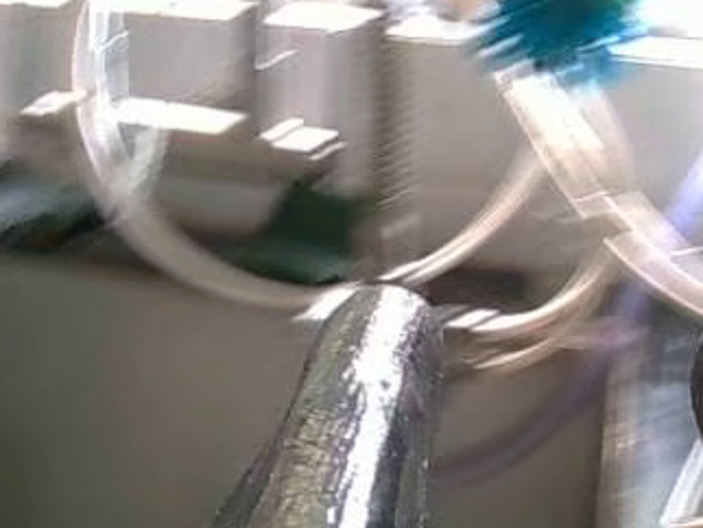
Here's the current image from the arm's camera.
[request] What's the z-distance of point (263, 478) from the camera?
[reply] It's about 6.6 centimeters away.
[request] what is the distance from camera to point (284, 304) minus the distance to point (370, 372)
[reply] 38.3 centimeters behind.
[request] Report the depth value at point (66, 147).
[reply] Maybe 52.7 centimeters.
[request] For this image, determine the depth of point (326, 387).
[reply] 7.4 centimeters from the camera.
[request] Using depth, how far is point (501, 321) from point (409, 411)?
[reply] Approximately 27.7 centimeters.
